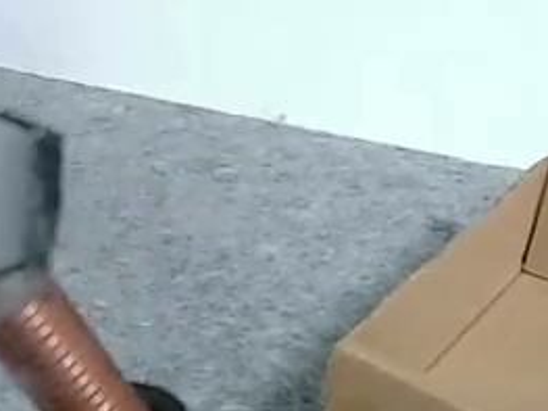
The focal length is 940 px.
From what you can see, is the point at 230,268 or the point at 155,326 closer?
the point at 155,326

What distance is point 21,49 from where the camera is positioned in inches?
20.68

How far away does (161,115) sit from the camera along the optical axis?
1.599ft

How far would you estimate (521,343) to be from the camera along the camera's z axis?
33.3 cm

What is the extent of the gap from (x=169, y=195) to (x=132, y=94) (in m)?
0.11

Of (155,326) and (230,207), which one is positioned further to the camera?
(230,207)

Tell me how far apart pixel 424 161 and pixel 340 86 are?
0.06 meters

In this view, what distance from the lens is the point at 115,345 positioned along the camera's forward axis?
320 mm

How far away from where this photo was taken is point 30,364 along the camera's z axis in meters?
0.10

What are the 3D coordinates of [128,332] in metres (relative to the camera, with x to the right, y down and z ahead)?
(-0.051, 0.045, 0.327)

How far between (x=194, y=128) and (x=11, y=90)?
0.11m

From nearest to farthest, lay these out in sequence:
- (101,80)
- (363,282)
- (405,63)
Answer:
(363,282)
(405,63)
(101,80)

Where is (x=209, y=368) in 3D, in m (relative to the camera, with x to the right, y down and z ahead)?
(-0.021, 0.055, 0.312)

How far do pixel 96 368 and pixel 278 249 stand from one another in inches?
11.02

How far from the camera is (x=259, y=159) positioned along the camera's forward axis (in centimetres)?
45.0

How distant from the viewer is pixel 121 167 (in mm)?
436

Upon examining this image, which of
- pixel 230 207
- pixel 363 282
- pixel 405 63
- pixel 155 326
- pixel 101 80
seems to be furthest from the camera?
pixel 101 80

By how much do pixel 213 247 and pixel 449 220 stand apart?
0.10m

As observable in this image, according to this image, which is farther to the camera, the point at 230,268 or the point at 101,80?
the point at 101,80

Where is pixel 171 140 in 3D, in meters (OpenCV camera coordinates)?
(-0.050, -0.032, 0.463)

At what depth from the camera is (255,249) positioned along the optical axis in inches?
15.00

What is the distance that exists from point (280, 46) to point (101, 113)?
9.8 cm

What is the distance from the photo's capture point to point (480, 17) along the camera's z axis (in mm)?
435
